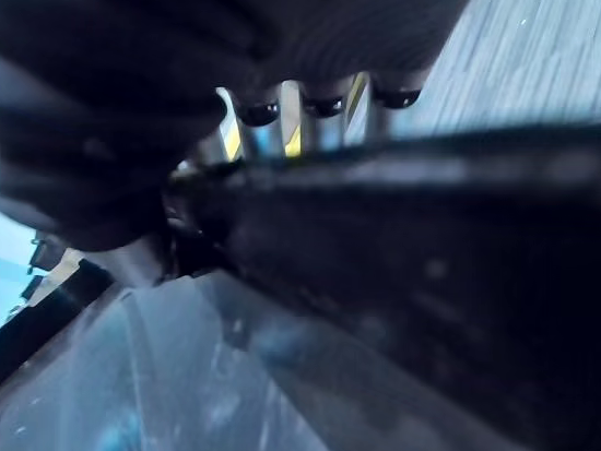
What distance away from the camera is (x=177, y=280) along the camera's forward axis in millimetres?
118

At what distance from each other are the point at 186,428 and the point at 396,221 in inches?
3.55

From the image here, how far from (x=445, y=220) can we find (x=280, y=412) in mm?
65

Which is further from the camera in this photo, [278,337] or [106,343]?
[106,343]

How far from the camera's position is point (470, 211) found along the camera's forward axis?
0.271ft

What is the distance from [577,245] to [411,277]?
0.105 ft

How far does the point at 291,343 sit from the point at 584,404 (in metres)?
0.065

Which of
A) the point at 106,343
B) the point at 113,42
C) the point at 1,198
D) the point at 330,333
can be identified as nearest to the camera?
the point at 113,42

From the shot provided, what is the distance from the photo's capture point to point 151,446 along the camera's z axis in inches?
4.07

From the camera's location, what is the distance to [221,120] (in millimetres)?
71

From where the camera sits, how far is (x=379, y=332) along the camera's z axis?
0.092m

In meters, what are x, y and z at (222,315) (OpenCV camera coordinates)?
(-0.027, 0.031, 0.115)

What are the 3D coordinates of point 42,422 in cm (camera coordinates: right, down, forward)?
(-11.3, 8.6, 13.5)

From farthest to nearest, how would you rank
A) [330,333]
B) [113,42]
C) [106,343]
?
[106,343], [330,333], [113,42]

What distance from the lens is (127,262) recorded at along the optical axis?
0.069 metres

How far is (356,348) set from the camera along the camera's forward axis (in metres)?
0.095

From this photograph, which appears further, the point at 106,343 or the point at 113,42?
the point at 106,343

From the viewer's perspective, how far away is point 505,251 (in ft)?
0.267

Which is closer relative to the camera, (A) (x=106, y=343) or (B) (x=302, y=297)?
(B) (x=302, y=297)

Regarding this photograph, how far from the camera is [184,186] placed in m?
0.077

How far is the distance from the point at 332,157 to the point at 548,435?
0.072 meters

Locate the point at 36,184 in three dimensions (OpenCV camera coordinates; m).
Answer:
(-0.049, -0.008, 0.060)
